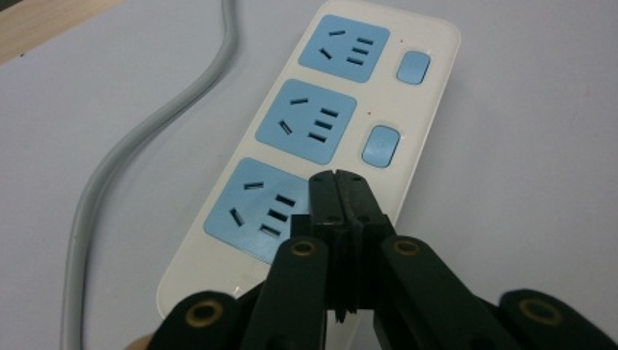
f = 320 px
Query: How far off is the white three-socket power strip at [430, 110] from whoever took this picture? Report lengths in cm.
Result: about 13.1 cm
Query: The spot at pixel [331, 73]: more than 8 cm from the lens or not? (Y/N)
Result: Y
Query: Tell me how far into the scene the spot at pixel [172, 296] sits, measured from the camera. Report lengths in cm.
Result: about 11.2 cm
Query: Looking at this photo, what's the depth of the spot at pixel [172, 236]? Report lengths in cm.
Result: about 15.1 cm
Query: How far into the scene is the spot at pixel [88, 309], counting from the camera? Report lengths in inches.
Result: about 5.6 in
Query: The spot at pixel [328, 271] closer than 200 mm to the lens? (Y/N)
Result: Y
